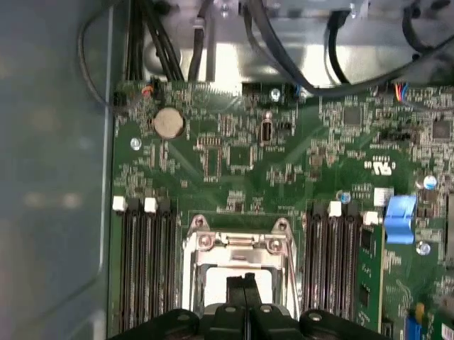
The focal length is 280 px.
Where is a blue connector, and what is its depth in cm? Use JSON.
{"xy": [398, 219], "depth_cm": 18.1}
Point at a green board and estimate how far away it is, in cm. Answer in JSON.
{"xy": [363, 146], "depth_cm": 18.6}
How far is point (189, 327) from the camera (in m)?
0.097
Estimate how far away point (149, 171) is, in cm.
19.4
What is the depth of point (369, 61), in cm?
20.0
